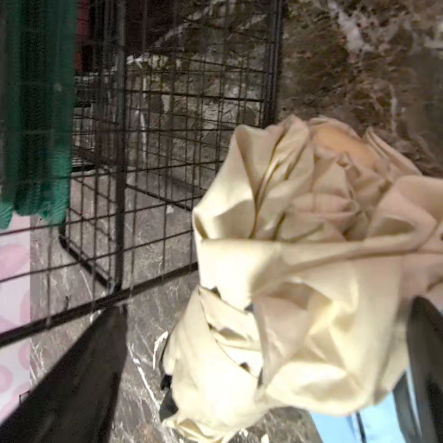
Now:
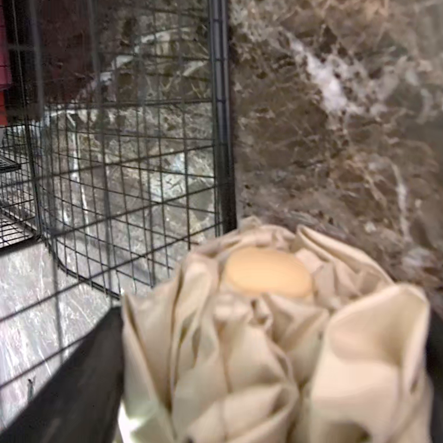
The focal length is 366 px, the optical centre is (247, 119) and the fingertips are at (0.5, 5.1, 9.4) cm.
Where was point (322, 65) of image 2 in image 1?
[349, 18]
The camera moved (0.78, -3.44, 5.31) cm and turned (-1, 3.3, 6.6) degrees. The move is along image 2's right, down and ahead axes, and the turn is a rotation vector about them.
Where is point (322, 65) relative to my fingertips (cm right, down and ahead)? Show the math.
In image 1: (349, 18)
Lens distortion: small, but non-square pixels can throw off triangulation
Depth by eye ≈ 11.4 cm
Right of the camera = (x − centre x) × depth / focal length = (322 − 247) × 11.4 / 366 = 2.3 cm
Down from the camera = (y − centre y) × depth / focal length = (65 − 119) × 11.4 / 366 = -1.7 cm
From the fingertips = (right, down, depth) − fingertips = (2.3, -1.7, 11.4) − (0.5, 5.1, 9.4) = (1.8, -6.8, 2.0) cm
Between the fingers? no
